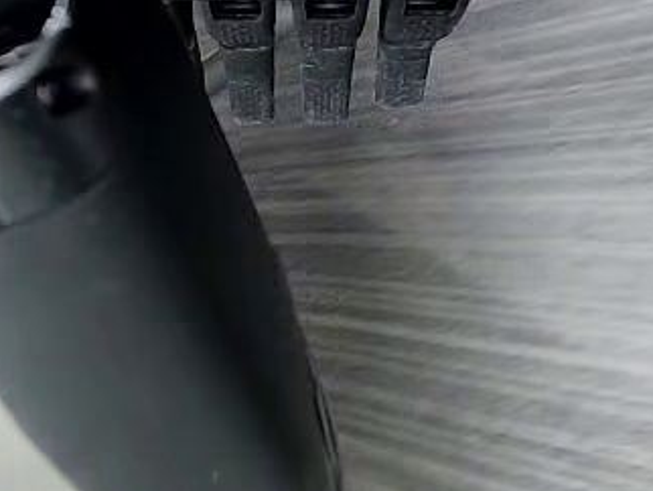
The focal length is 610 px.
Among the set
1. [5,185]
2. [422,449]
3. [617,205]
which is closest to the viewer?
[5,185]

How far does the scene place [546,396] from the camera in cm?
68.1

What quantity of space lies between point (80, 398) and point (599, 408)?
2.214 feet

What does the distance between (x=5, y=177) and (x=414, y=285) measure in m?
0.740

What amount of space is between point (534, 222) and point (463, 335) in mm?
158

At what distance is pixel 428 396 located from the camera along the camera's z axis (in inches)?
30.33

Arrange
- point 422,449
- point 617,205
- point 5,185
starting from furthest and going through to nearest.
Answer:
1. point 422,449
2. point 617,205
3. point 5,185

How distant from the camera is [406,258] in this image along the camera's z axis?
77.5 cm

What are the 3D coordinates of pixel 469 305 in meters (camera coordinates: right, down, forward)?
(0.162, 0.067, 0.727)

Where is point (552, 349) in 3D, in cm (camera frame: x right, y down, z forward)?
(23.4, 10.7, 67.3)

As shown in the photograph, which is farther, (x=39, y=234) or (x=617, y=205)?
(x=617, y=205)

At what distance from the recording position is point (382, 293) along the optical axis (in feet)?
2.640

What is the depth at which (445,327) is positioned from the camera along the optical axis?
0.749 meters

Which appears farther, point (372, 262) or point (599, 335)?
point (372, 262)

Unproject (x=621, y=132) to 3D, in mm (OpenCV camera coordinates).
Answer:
(287, -111, 607)

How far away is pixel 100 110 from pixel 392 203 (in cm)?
74.4

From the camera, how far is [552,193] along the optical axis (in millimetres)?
654

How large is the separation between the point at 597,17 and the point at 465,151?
193 millimetres

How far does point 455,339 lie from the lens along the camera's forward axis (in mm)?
742

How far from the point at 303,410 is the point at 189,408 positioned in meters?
0.017

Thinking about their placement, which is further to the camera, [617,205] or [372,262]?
[372,262]

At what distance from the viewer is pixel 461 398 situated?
74.5 centimetres

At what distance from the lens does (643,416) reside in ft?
2.049
